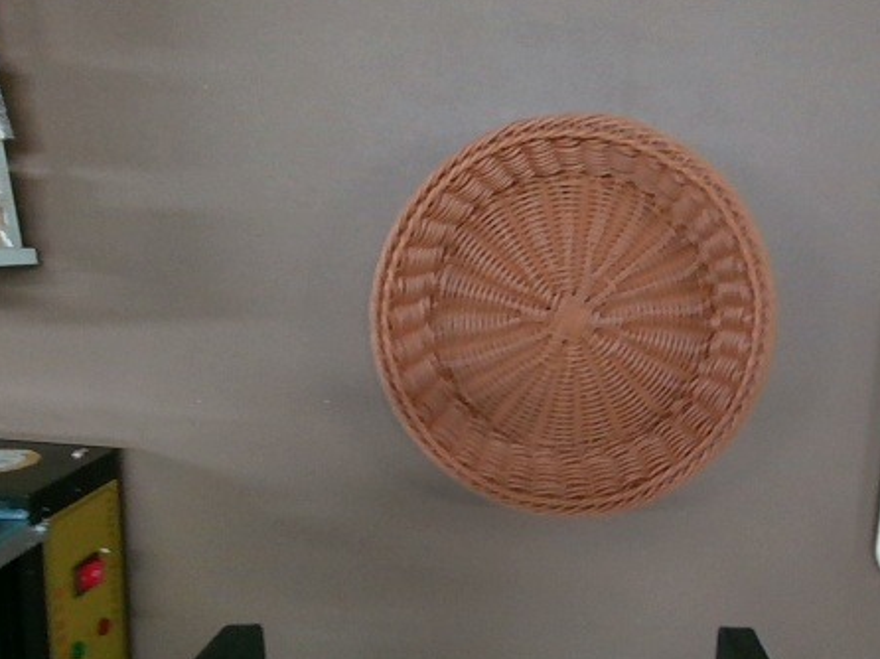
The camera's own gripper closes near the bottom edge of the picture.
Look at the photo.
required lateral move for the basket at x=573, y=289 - Right.
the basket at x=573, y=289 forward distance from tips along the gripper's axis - 17.5 inches.
